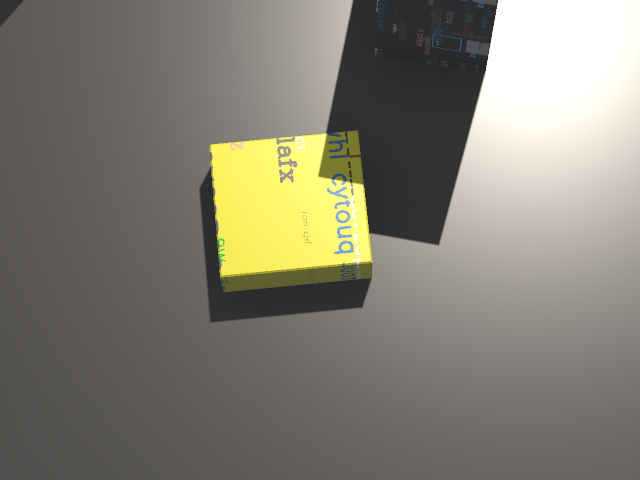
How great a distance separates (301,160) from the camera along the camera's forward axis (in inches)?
37.59

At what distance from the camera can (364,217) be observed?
94.5cm

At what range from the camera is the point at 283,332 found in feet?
3.13

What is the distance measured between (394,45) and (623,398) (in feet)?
0.71

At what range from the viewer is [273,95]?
39.19 inches

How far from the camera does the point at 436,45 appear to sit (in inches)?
38.34

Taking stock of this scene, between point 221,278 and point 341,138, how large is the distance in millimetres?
95

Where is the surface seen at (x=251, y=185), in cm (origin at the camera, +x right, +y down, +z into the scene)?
(-3.5, -2.7, 95.1)

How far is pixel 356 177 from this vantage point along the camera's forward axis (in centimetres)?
95.1

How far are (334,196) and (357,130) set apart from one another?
1.48 inches

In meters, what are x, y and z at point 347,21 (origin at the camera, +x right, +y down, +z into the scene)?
(0.015, -0.117, 1.008)

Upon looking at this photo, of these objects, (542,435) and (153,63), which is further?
(153,63)

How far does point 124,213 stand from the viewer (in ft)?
3.20

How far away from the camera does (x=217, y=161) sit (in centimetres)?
95.5

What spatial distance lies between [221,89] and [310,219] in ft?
0.32

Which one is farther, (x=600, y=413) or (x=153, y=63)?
(x=153, y=63)

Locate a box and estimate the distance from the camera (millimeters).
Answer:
[290,211], 946 millimeters
